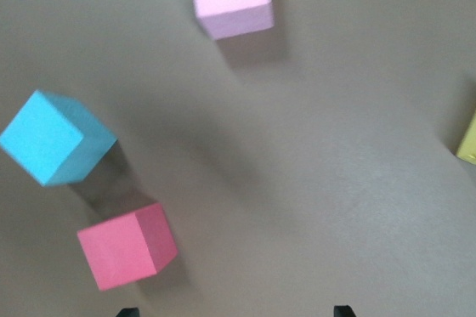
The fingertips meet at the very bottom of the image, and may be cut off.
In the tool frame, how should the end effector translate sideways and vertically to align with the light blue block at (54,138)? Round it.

17cm left / 9cm up

